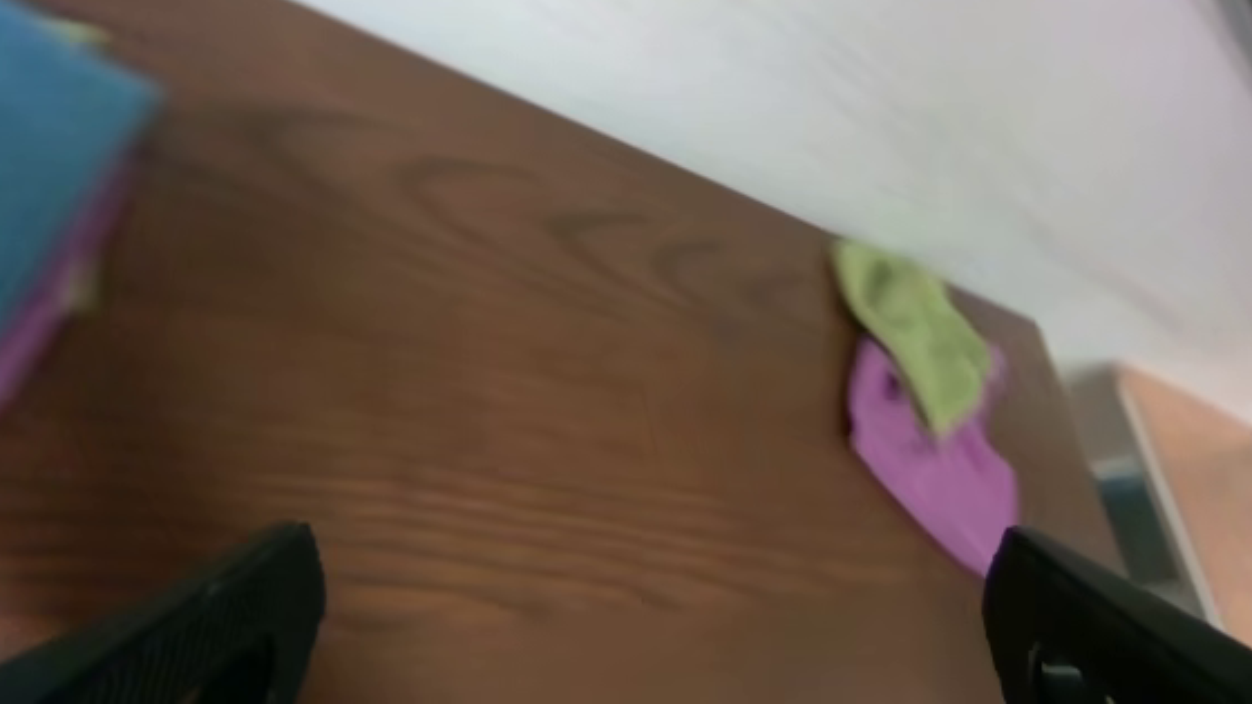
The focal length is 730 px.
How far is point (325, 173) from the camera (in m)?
0.40
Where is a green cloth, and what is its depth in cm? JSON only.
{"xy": [897, 298], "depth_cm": 72.9}
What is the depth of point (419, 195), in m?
0.44
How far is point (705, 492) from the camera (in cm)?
50.1
